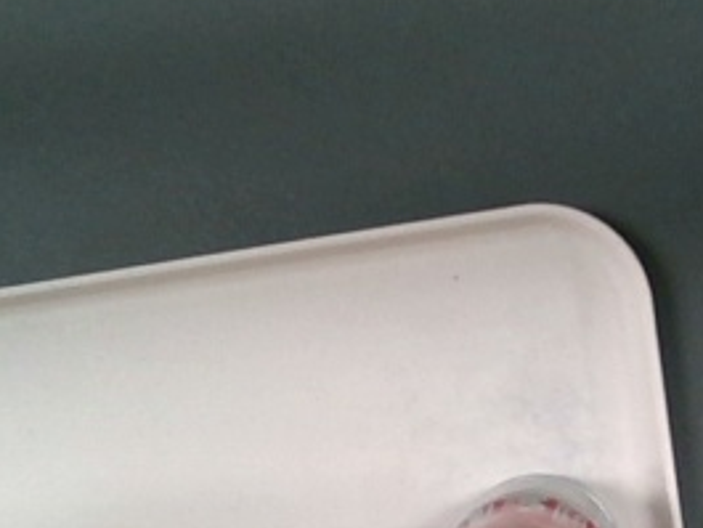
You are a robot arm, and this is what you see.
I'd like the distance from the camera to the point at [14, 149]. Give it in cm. about 36.3 cm
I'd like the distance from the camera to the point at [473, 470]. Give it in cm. about 32.0 cm
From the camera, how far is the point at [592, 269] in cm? about 31.3 cm
